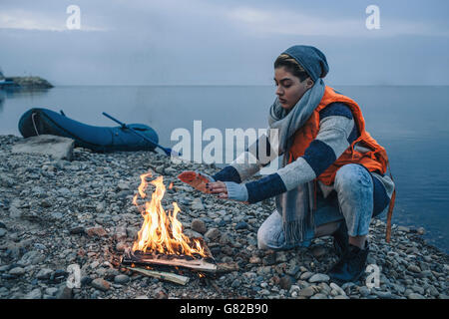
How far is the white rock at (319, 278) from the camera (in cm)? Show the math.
Edges: (308, 279), (329, 277)
True size ≈ 18.0 cm
Apparent size = √((329 - 308)² + (279 - 277)²) = 21 px
Focal length ≈ 380 px
Distance = focal length × true size / apparent size = 380 × 18.0 / 21 = 325.7 cm
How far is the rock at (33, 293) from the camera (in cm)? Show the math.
Edges: (23, 296), (42, 295)
True size ≈ 13.2 cm
Apparent size = √((42 - 23)² + (296 - 295)²) = 19 px
Distance = focal length × true size / apparent size = 380 × 13.2 / 19 = 264.0 cm
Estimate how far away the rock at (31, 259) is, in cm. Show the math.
Edges: (17, 262), (44, 257)
True size ≈ 23.8 cm
Apparent size = √((44 - 17)² + (262 - 257)²) = 27 px
Distance = focal length × true size / apparent size = 380 × 23.8 / 27 = 335.0 cm
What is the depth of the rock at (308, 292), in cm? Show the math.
Edges: (299, 295), (315, 289)
True size ≈ 13.8 cm
Apparent size = √((315 - 299)² + (295 - 289)²) = 17 px
Distance = focal length × true size / apparent size = 380 × 13.8 / 17 = 308.5 cm
